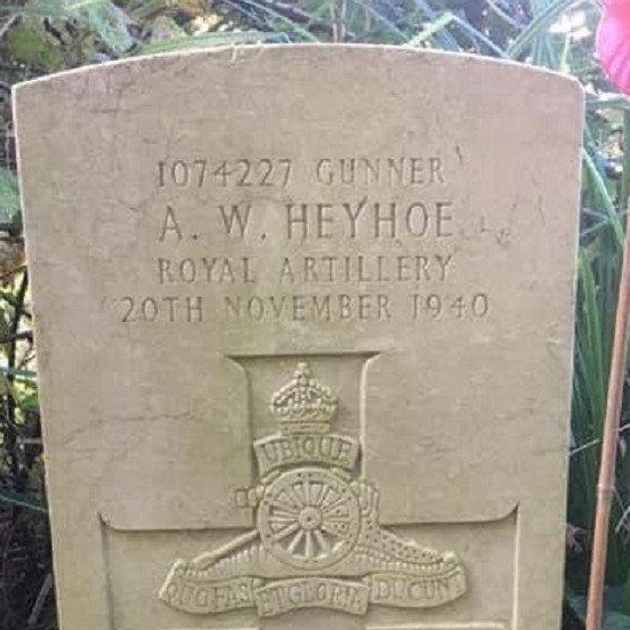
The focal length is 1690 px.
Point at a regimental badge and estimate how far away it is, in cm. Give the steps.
Position in the image: (311, 528)
Edges: (235, 497), (463, 572)
Apparent span = sqrt((463 - 235)**2 + (572 - 497)**2) = 240 px
Real span ~ 16.9 cm
Depth = focal length * real span / apparent span = 1690 * 16.9 / 240 = 119.0 cm
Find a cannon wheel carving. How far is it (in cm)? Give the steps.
Position in the image: (309, 518)
Edges: (258, 511), (361, 525)
Apparent span = sqrt((361 - 258)**2 + (525 - 511)**2) = 104 px
Real span ~ 7.2 cm
Depth = focal length * real span / apparent span = 1690 * 7.2 / 104 = 117.0 cm
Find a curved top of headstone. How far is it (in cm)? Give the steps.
Position in the image: (291, 57)
Edges: (13, 89), (574, 80)
Apparent span = sqrt((574 - 13)**2 + (89 - 80)**2) = 561 px
Real span ~ 36.4 cm
Depth = focal length * real span / apparent span = 1690 * 36.4 / 561 = 109.7 cm
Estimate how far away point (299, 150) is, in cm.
110.8
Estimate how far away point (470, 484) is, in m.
1.174
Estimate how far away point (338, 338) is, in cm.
114.3
